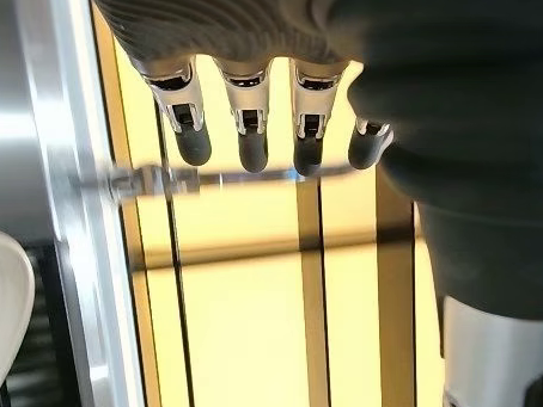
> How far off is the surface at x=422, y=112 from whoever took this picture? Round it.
~0.06 metres
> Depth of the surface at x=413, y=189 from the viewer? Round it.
~0.07 metres
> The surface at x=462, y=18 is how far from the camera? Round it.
~0.05 metres
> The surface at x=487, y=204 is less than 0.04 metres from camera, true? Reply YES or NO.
NO
